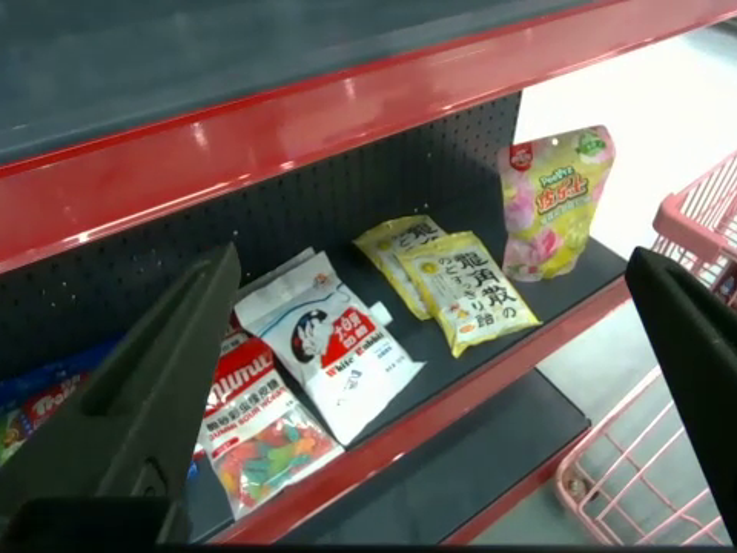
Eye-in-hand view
Question: depth from camera for pixel (343,524)
Answer: 0.807 meters

Question: Judging by depth only, is pixel (5,151) nearer to the viewer than pixel (505,235)?
Answer: yes

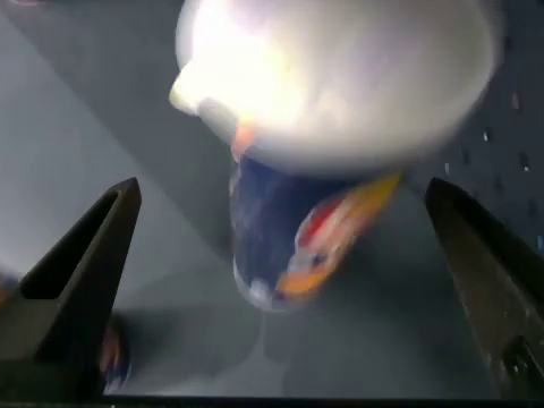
Question: depth from camera for pixel (159,296)
Answer: 0.241 meters

Question: Judging by depth only, is pixel (37,79) nearer to the viewer than pixel (524,218)?
Answer: no

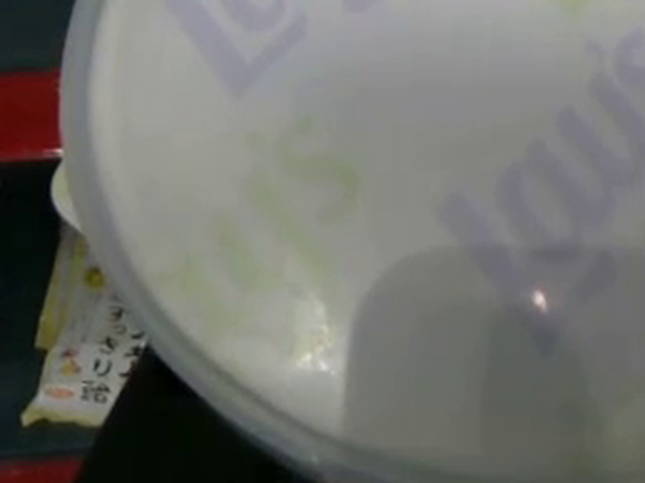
Question: depth from camera for pixel (33,419)
Answer: 0.668 meters

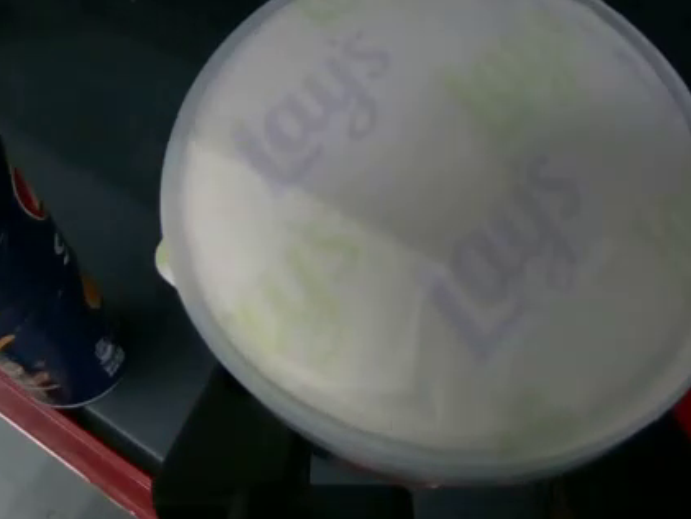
Question: depth from camera for pixel (76,76)
Answer: 0.481 meters

